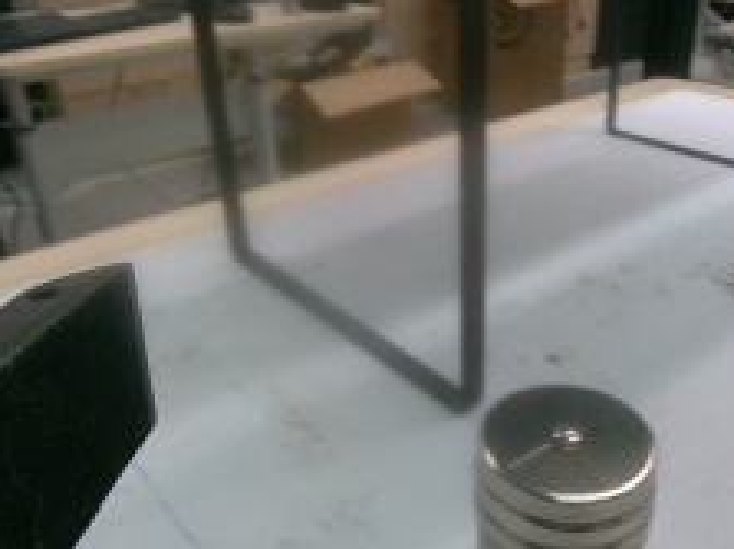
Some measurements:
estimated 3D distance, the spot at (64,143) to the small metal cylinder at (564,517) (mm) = 1721
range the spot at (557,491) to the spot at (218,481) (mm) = 157
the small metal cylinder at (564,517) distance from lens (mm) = 146
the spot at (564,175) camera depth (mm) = 524
